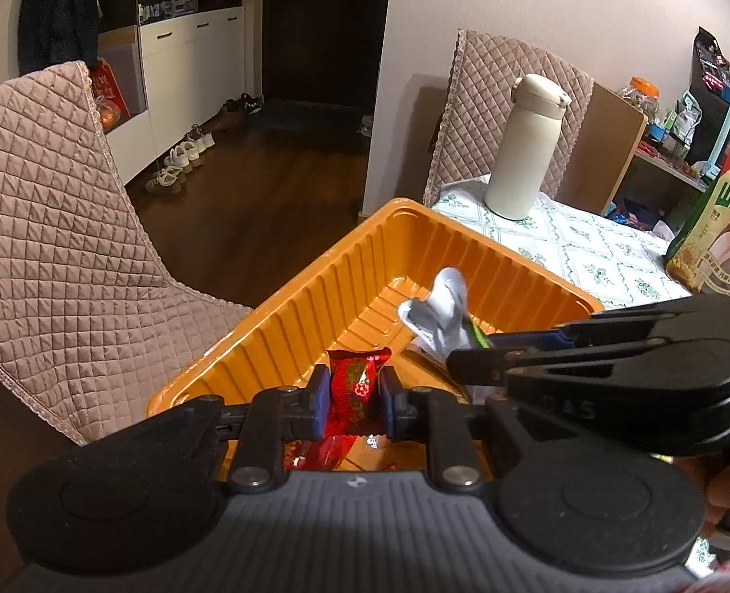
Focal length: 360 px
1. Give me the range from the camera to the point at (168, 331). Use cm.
About 63.1 centimetres from the camera.
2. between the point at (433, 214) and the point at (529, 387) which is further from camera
the point at (433, 214)
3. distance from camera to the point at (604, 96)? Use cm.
Around 79.5 centimetres.
